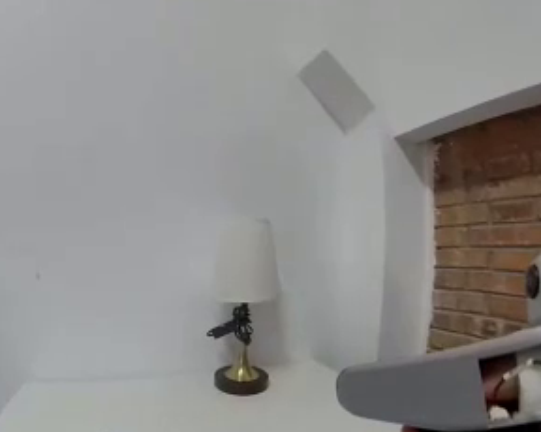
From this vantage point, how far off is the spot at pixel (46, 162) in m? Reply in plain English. Estimated at 0.563 metres.
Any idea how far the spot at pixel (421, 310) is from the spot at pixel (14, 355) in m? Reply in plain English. Somewhere around 1.139 metres.
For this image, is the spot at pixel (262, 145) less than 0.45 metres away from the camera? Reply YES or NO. NO
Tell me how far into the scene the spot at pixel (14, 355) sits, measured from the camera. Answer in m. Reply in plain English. The spot at pixel (14, 355) sits about 0.439 metres away.
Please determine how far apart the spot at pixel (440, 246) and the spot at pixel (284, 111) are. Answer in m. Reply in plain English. I'd say 0.616 metres.
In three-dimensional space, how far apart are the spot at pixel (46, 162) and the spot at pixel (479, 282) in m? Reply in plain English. Around 1.146 metres.
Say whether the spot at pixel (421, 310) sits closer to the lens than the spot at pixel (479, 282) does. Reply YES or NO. NO
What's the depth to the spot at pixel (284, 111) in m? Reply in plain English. I'd say 0.884 metres.
